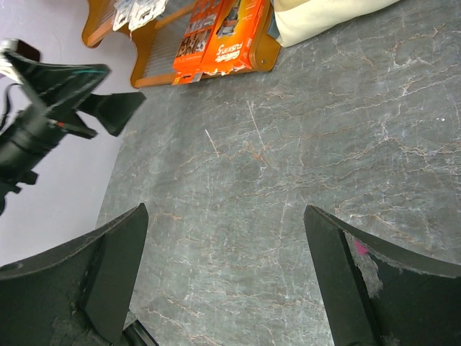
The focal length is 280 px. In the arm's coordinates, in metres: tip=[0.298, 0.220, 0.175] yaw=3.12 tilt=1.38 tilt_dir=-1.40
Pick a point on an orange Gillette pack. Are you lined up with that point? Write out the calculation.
Orange Gillette pack: pixel (202, 23)
Where the gripper would land, going straight down: (351, 249)
Offset right in the picture ≈ -0.154 m
Offset up in the picture ≈ 0.390 m
Picture right, in the arm's axes = (cos(yaw), sin(yaw)) = (cos(3.12), sin(3.12)) = (-1.000, 0.022)
Picture up, in the arm's axes = (-sin(yaw), cos(yaw)) = (-0.022, -1.000)
Move = offset right * picture right + offset up * picture up = -0.154 * (-1.000, 0.022) + 0.390 * (-0.022, -1.000) = (0.145, -0.393) m
New position = tip + move = (0.298, 0.220) + (0.145, -0.393) = (0.443, -0.173) m
Distance to move = sqrt(0.145^2 + (-0.393)^2) = 0.419 m
Lined up (within 0.02 m)? 0.419 >= 0.02, so no
